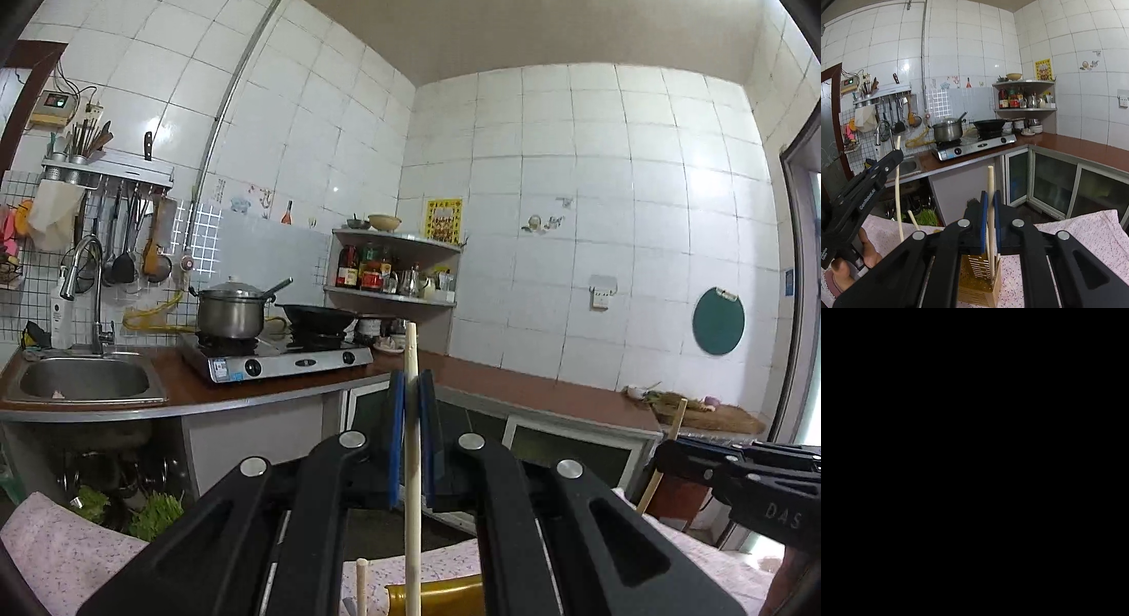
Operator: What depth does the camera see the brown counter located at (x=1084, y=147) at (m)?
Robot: Around 1.02 m.
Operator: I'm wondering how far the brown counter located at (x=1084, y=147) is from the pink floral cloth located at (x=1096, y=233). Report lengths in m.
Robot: Best guess: 0.99 m.
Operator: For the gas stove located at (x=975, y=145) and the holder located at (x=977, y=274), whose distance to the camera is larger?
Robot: I'd go with the gas stove.
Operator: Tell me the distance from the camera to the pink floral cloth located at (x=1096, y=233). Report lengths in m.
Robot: Maybe 0.29 m.
